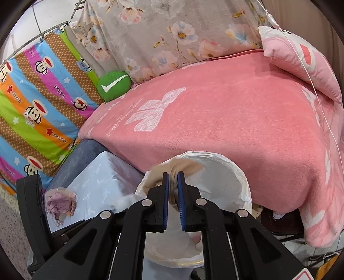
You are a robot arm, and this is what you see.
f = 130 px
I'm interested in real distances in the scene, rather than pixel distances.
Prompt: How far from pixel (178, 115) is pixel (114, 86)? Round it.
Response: 39 in

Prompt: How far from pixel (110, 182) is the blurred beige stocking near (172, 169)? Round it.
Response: 14 in

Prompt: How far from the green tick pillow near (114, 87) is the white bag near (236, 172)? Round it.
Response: 49 in

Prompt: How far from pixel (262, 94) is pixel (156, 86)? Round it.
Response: 24 in

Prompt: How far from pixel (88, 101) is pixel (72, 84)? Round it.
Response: 10 in

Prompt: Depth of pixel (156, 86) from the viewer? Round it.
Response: 29 in

